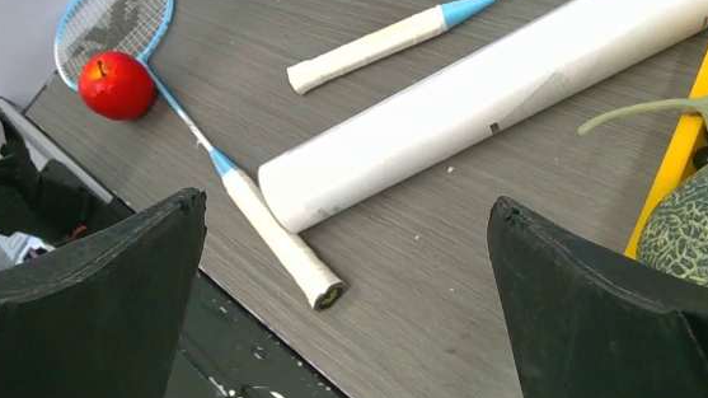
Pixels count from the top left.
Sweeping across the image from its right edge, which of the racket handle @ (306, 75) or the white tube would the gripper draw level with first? the white tube
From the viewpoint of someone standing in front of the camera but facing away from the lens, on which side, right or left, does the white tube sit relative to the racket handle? right
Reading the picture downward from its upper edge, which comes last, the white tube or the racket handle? the racket handle
